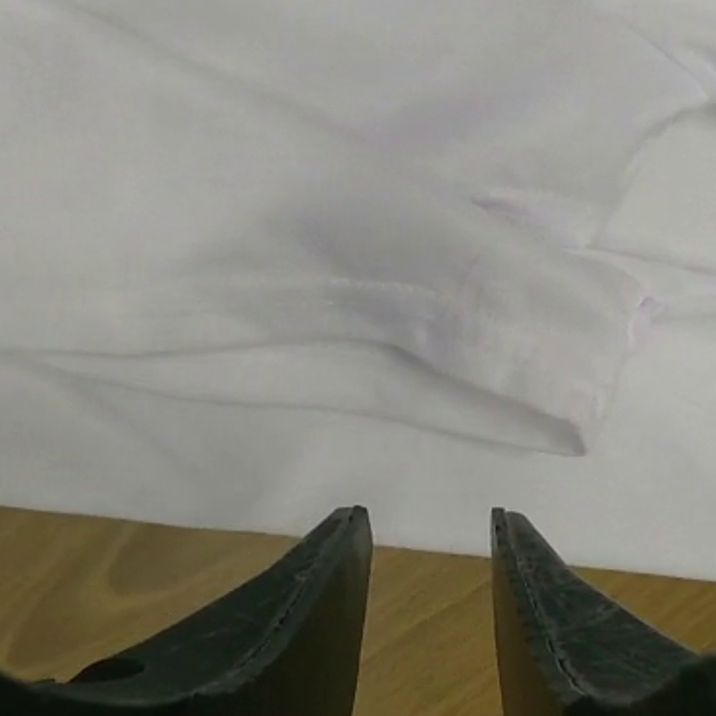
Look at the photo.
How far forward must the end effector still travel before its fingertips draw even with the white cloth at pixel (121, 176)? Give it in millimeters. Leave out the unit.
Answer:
80
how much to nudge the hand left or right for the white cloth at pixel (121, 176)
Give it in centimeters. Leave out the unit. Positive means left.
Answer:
+7.4
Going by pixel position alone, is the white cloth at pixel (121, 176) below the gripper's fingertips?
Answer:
no
